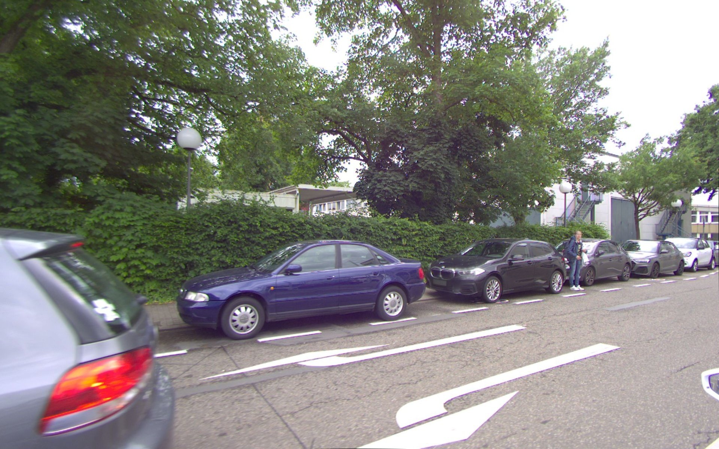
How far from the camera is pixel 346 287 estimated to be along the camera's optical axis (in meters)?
6.16

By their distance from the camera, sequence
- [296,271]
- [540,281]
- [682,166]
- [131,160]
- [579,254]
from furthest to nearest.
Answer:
[682,166] > [579,254] > [540,281] > [131,160] > [296,271]

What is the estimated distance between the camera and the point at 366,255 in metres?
7.11

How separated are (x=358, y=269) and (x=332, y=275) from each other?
56cm

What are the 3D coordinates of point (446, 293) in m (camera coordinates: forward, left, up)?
(9.44, -2.16, -1.64)

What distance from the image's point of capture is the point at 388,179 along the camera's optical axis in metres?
12.2

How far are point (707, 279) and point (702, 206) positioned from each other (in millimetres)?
54262

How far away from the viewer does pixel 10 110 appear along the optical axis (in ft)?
23.7

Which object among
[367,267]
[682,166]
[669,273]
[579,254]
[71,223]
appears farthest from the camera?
[682,166]

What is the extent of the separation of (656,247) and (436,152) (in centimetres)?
1012

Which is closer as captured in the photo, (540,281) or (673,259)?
(540,281)

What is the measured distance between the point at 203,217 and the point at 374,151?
29.7ft

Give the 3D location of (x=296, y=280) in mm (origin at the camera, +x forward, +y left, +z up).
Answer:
(5800, 1040, -803)

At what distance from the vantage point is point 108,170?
31.7ft

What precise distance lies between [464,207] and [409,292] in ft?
42.3

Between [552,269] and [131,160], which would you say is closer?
[131,160]

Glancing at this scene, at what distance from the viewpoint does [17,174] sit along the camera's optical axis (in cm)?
730

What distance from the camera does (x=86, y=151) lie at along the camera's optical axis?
7767mm

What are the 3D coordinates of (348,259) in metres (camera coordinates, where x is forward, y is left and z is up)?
(7.62, 0.27, -0.64)

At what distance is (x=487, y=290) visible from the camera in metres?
8.58

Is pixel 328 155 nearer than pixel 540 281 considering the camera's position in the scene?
No

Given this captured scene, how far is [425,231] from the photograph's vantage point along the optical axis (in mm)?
11992

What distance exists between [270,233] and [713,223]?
216 ft
